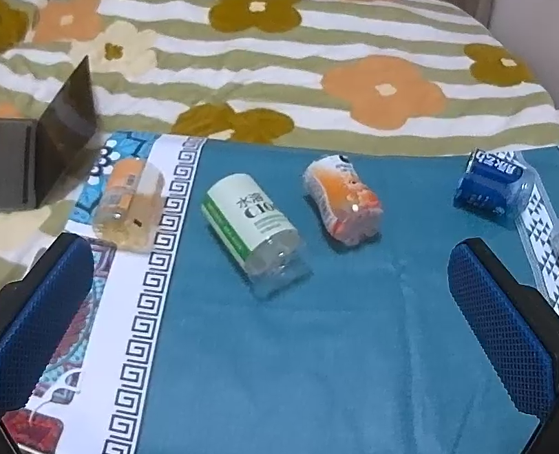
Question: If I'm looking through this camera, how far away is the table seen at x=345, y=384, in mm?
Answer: 356 mm

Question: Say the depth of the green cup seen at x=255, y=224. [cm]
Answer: 38.2 cm

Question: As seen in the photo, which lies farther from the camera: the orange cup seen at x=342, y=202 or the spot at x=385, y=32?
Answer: the spot at x=385, y=32

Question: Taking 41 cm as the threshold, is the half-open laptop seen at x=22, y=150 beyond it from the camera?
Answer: yes

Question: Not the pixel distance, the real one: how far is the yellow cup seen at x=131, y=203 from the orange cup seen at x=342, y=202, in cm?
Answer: 20.4 cm

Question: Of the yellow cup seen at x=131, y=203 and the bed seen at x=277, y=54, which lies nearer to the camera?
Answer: the yellow cup

